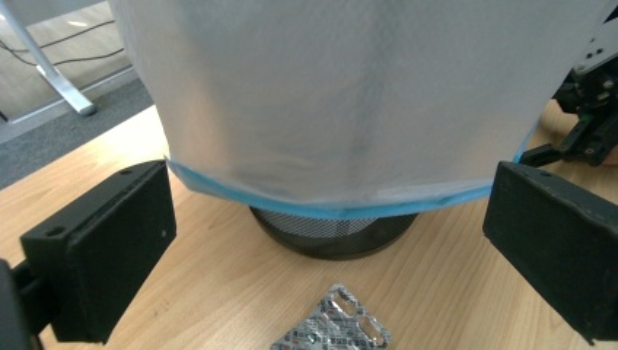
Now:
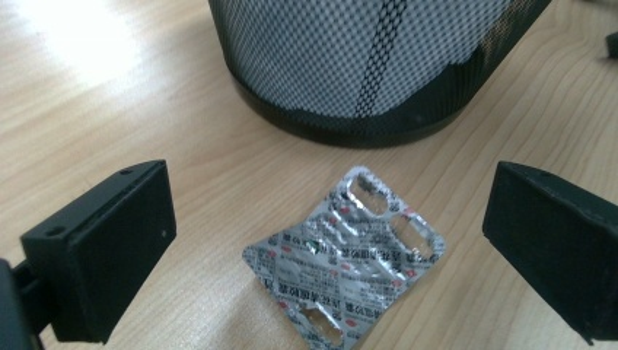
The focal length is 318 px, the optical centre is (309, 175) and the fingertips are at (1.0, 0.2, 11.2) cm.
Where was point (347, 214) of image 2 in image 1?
[332, 315]
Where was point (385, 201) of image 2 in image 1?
[354, 307]
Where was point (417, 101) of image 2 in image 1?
[381, 220]
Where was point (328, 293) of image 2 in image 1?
out of view
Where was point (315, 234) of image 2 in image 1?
[313, 328]
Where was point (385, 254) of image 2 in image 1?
[356, 342]
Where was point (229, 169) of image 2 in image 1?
[255, 282]
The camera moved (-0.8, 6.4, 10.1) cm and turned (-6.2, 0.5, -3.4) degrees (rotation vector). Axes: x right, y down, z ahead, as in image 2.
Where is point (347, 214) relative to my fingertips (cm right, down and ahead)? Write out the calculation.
Same point in image 1: (332, 315)
Lens distortion: small
Corrected for the turn = (332, 315) rotated by (6.2, -0.5, 3.4) degrees = (321, 277)
Shift in y = 277 - 214 = 63 px
Pixels from centre = 277 - 175 = 102 px
Depth = (focal length × move down - pixels from centre × move ahead) / shift = (318 × 6.4 - 102 × 10.1) / 63 = (2035.2 - 1030.2) / 63 = 1005 / 63 = 16.0 cm
Right of the camera = (x - centre x) × depth / focal length = (347 - 309) × 16.0 / 318 = 1.9 cm
Down from the camera = (y - centre y) × depth / focal length = (214 - 175) × 16.0 / 318 = 2.0 cm
Offset = (right, down, depth) - fingertips = (1.9, 2.0, 16.0) - (1.0, 0.2, 11.2) = (0.9, 1.8, 4.8) cm
Is that point where the fingertips would close? no
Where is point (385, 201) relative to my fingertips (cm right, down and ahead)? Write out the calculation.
Same point in image 1: (354, 307)
Lens distortion: small
Corrected for the turn = (354, 307) rotated by (6.2, -0.5, 3.4) degrees = (343, 270)
Shift in y = 270 - 201 = 69 px
Pixels from centre = 270 - 175 = 95 px
Depth = (focal length × move down - pixels from centre × move ahead) / shift = (318 × 6.4 - 95 × 10.1) / 69 = (2035.2 - 959.5) / 69 = 1075.7 / 69 = 15.6 cm
Right of the camera = (x - centre x) × depth / focal length = (385 - 309) × 15.6 / 318 = 3.7 cm
Down from the camera = (y - centre y) × depth / focal length = (201 - 175) × 15.6 / 318 = 1.3 cm
Offset = (right, down, depth) - fingertips = (3.7, 1.3, 15.6) - (1.0, 0.2, 11.2) = (2.7, 1.1, 4.4) cm
Is that point where the fingertips would close? no
